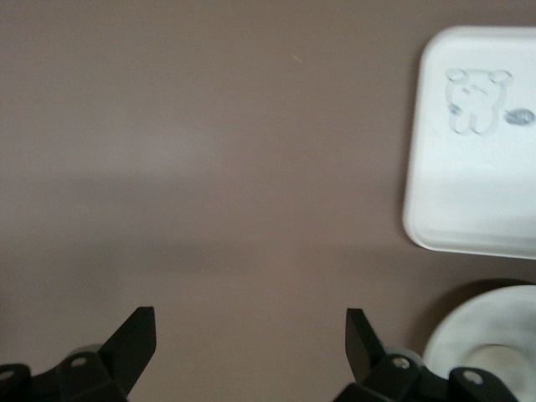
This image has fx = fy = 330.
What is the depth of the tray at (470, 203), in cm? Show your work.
Physical size ≈ 22.4 cm
Opposite edges: (469, 27), (469, 252)
Size in pixels = 252 - 27 = 225 px
Distance = focal length × physical size / size in pixels = 330 × 22.4 / 225 = 32.9 cm
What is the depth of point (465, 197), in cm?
32.9
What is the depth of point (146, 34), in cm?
35.4
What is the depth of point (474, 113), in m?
0.320
